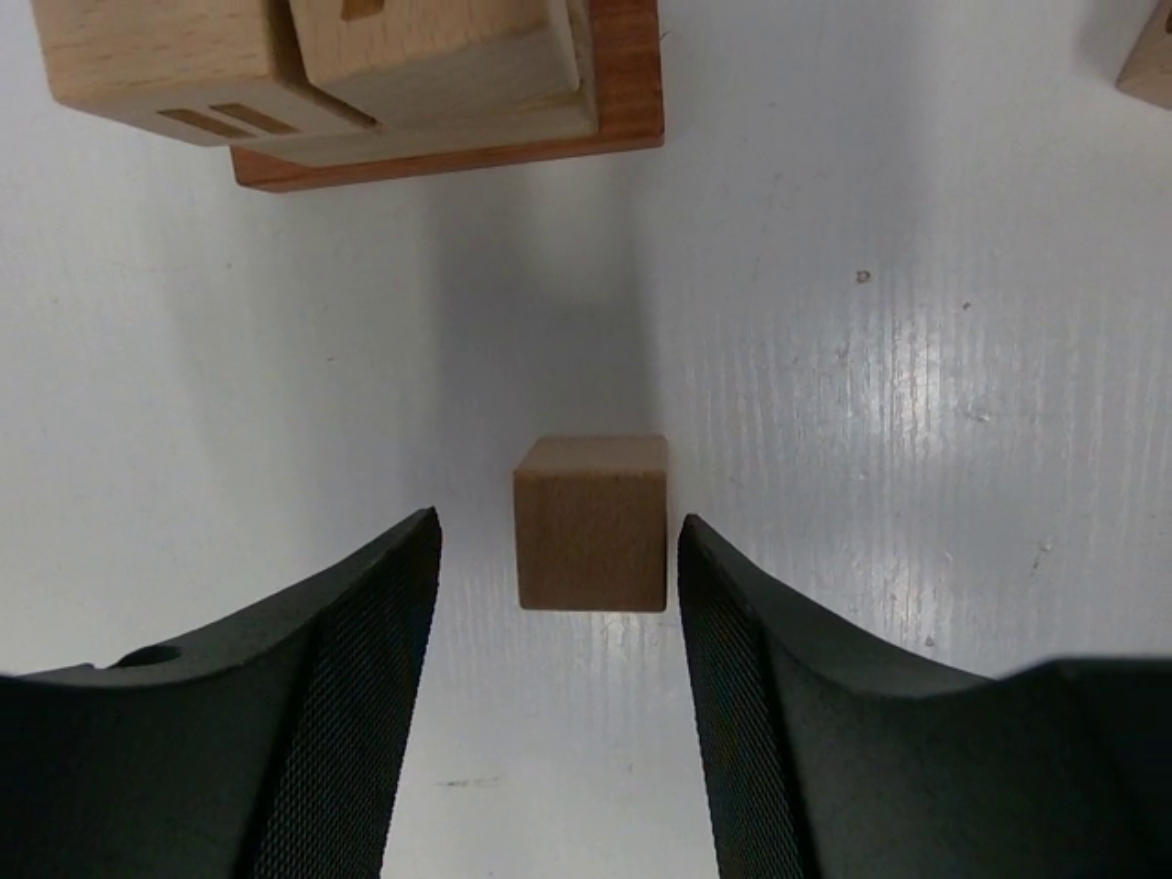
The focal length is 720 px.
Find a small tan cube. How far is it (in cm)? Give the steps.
Pixel: (590, 522)
Opposite edges: (515, 524), (665, 524)
Span in the image = 665 - 515 = 150 px
Actual span: about 2.9 cm
Depth = focal length * actual span / span in the image = 720 * 2.9 / 150 = 13.9 cm
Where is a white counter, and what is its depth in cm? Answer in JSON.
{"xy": [916, 458], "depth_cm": 15.9}
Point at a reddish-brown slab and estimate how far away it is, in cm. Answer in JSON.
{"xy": [627, 92], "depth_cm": 13.4}
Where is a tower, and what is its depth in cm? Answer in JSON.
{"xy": [422, 74], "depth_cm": 8.6}
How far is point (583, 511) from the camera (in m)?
0.135
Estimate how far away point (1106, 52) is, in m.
0.137
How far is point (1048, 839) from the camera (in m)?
0.036
